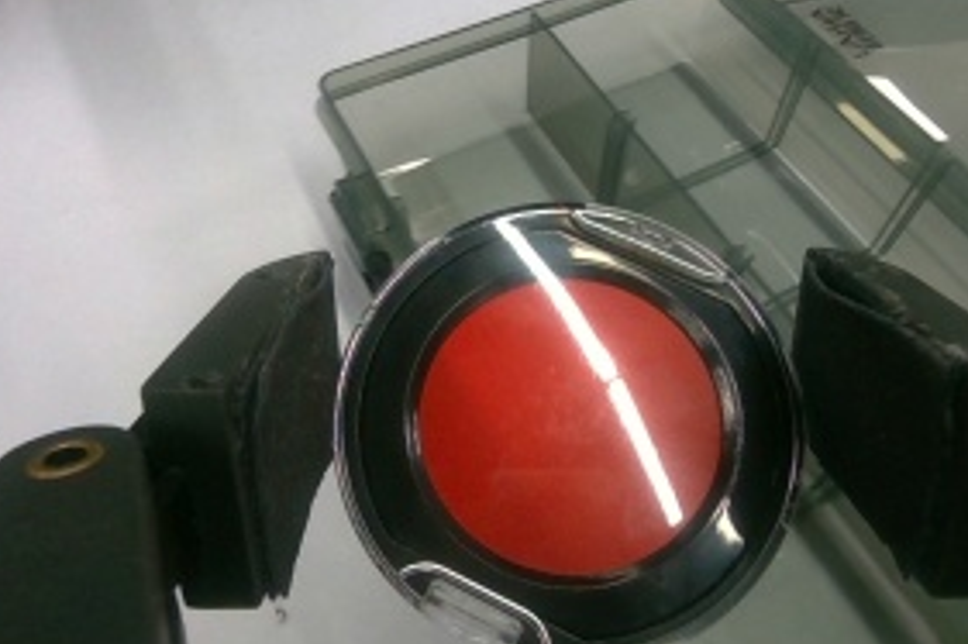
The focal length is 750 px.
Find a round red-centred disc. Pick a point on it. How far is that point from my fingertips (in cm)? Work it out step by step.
Where the fingertips would meet: pixel (571, 363), depth: about 11.2 cm
Round red-centred disc: pixel (566, 404), depth: about 8.8 cm
Ahead = object depth - fingertip depth = 8.8 - 11.2 = -2.4 cm
Right of the fingertips: about -0.2 cm
Down from the fingertips: about 0.3 cm
Total distance = sqrt(ahead^2 + right^2 + down^2) = sqrt((-2.4)^2 + (-0.2)^2 + 0.3^2) = 2.4 cm
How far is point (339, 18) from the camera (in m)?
0.27
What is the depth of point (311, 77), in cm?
25.6
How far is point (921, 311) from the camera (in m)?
0.08
